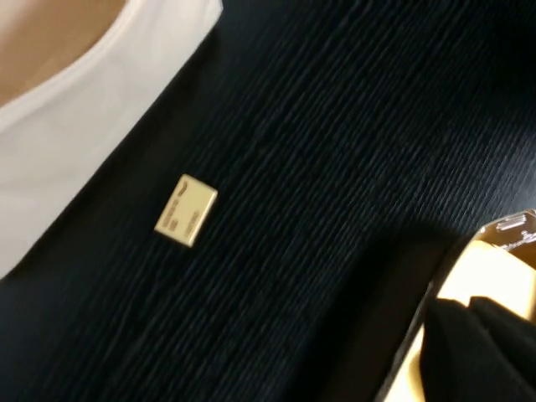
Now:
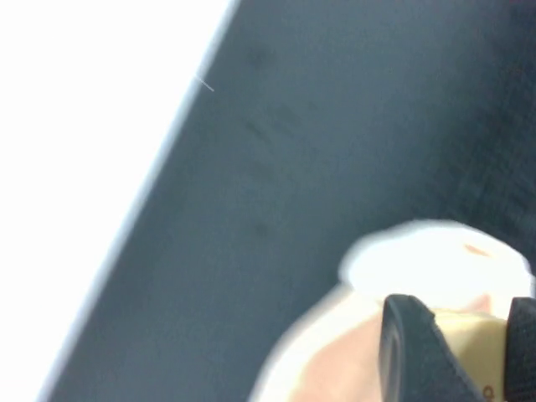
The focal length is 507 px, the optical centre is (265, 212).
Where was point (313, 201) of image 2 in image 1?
out of view
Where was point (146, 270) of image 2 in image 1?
out of view
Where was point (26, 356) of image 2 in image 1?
out of view
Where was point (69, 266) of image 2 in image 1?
out of view
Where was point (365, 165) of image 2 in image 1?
out of view
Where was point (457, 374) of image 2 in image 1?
on the gripper
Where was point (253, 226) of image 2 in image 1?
out of view
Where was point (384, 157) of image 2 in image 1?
out of view
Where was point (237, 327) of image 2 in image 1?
out of view
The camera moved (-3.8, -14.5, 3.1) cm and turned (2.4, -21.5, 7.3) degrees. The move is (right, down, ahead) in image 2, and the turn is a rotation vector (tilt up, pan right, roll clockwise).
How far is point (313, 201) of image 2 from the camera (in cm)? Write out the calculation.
Match in image 1: out of view, so can't triangulate
Depth ≈ 28.5 cm
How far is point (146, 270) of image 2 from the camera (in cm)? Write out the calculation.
Match in image 1: out of view, so can't triangulate
Depth ≈ 29.7 cm
